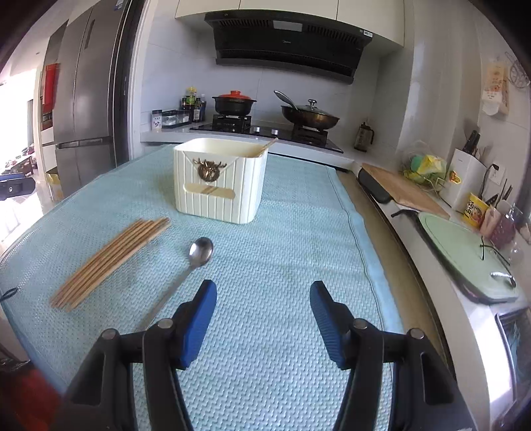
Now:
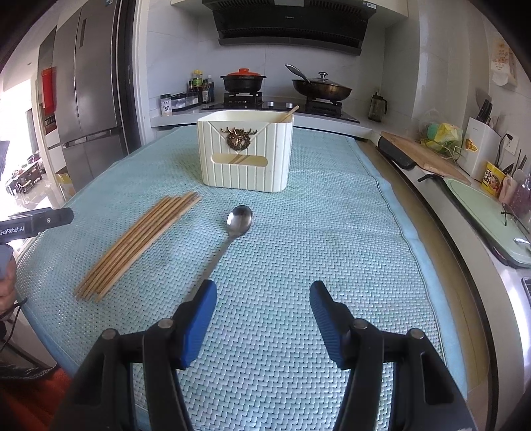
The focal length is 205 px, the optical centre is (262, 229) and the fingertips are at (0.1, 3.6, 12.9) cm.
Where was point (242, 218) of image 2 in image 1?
[203, 250]
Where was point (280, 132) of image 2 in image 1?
[248, 167]
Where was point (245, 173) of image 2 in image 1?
[214, 203]
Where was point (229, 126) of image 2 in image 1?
[201, 158]
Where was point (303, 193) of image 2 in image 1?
[269, 226]
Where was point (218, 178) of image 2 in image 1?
[189, 206]
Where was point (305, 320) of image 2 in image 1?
[249, 352]
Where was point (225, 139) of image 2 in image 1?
[196, 170]
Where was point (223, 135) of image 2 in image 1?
[195, 166]
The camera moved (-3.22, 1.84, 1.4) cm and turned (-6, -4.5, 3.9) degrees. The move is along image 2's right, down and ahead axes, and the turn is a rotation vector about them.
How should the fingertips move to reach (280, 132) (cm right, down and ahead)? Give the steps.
Same point in image 1: (248, 167)
Lens distortion: too large to triangulate
Depth ≈ 28.1 cm
Right of the camera ≈ 2.8 cm
Down from the camera ≈ -14.6 cm
Offset = (right, down, depth) - fingertips = (2.8, -14.6, 28.1) - (0.1, 3.6, 12.9) = (2.7, -18.2, 15.2) cm
Is that point where the fingertips would close? no
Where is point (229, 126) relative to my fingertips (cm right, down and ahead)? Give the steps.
Same point in image 1: (201, 158)
Lens distortion: too large to triangulate
Depth ≈ 28.4 cm
Right of the camera ≈ -5.0 cm
Down from the camera ≈ -15.9 cm
Offset = (right, down, depth) - fingertips = (-5.0, -15.9, 28.4) - (0.1, 3.6, 12.9) = (-5.1, -19.5, 15.5) cm
Is that point where the fingertips would close? no
